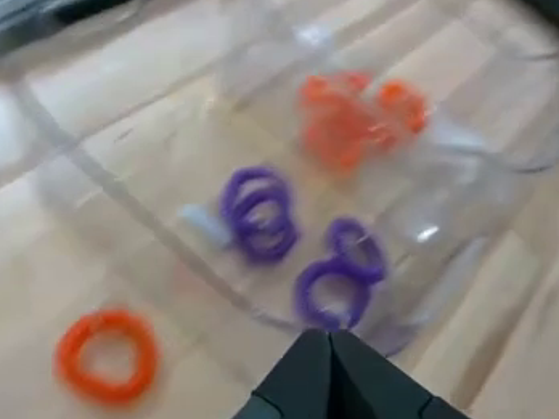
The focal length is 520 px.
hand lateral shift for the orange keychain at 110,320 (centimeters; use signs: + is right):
-12
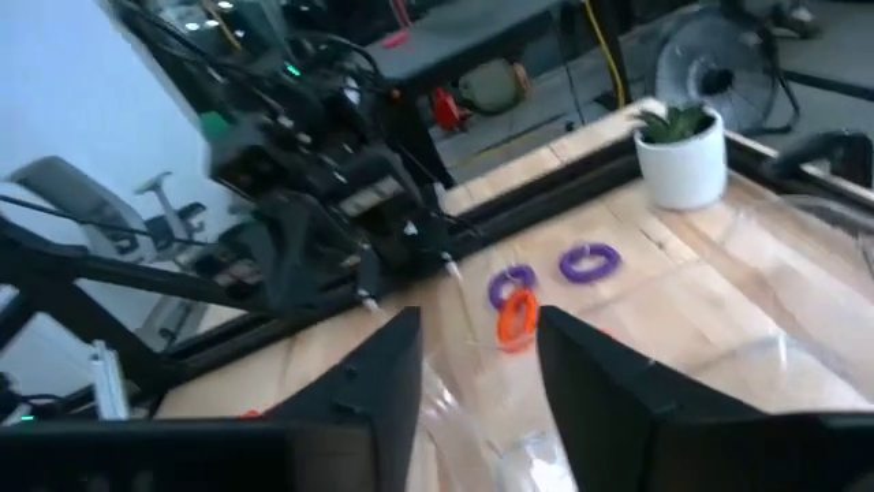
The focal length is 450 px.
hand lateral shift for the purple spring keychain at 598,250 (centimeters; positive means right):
14
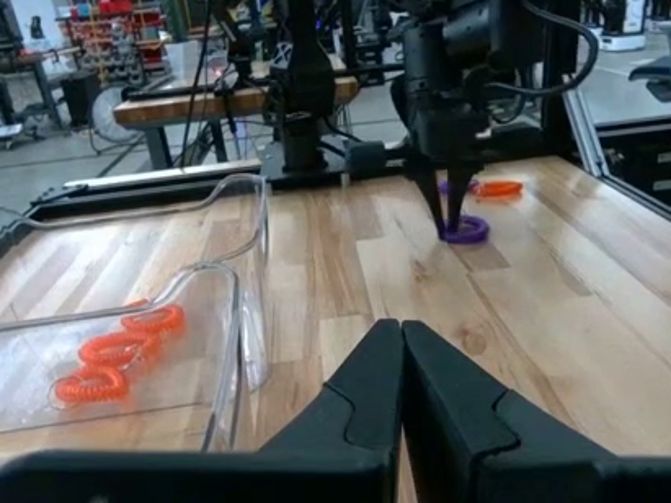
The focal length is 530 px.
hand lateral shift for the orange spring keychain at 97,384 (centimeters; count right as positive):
-20
